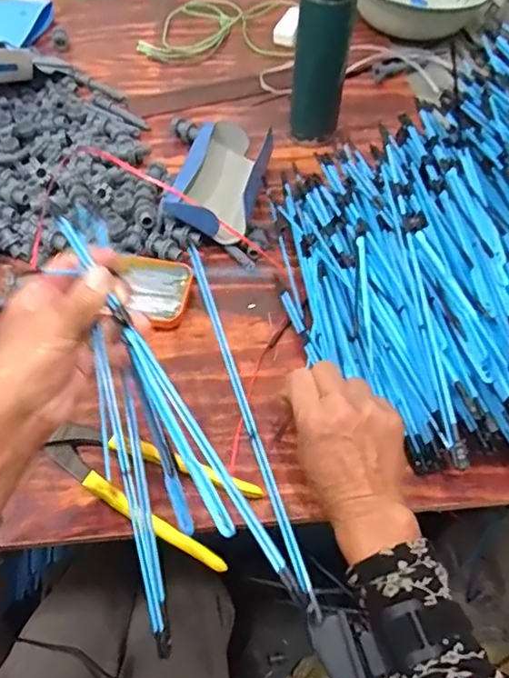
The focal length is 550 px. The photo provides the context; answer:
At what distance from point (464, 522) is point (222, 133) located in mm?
822

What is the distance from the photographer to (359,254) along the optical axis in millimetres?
546

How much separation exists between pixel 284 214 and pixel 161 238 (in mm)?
136

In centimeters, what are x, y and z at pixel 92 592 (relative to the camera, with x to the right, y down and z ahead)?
(-19.6, 30.5, 62.3)

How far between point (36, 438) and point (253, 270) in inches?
12.88

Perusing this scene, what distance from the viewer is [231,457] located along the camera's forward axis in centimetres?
46.1

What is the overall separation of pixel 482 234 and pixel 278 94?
43.2 cm

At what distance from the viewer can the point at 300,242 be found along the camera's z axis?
594mm

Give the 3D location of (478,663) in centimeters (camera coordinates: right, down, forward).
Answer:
(13.3, 19.3, 31.4)

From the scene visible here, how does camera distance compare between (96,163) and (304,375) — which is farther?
(96,163)

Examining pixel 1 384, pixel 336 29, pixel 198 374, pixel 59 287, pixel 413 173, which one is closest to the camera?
pixel 1 384

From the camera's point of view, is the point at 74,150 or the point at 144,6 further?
the point at 144,6

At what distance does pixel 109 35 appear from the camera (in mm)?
919

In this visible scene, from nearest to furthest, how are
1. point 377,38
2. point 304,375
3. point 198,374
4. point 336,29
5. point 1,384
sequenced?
1. point 1,384
2. point 304,375
3. point 198,374
4. point 336,29
5. point 377,38

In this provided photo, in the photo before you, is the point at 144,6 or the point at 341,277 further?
the point at 144,6

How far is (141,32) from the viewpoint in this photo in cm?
92.8

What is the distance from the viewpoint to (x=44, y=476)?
17.48 inches

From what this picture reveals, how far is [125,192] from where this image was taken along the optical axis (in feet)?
2.070

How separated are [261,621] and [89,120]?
95.1 centimetres

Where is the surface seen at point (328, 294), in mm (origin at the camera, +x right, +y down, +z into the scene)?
(71, -42, 547)

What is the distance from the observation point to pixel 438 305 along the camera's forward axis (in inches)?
19.21

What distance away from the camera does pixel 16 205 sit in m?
0.619

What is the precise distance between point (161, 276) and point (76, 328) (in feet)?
0.747
